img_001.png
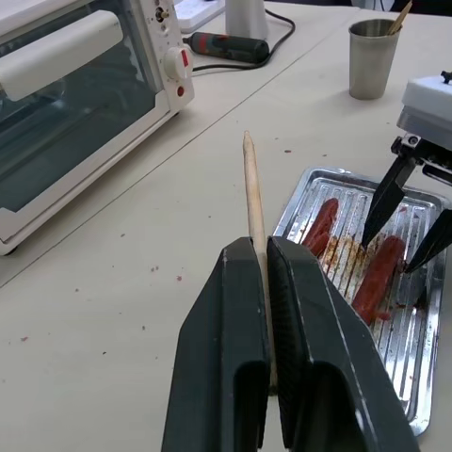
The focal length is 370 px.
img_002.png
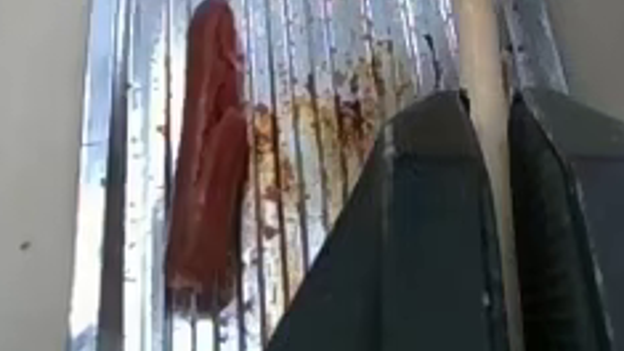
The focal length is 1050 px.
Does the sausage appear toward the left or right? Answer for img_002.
left
